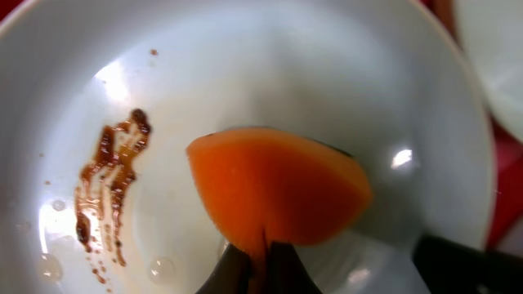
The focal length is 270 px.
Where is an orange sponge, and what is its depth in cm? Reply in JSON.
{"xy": [283, 189], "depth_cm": 9.2}
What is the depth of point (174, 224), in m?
0.104
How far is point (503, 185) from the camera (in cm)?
12.9
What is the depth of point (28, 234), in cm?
9.7
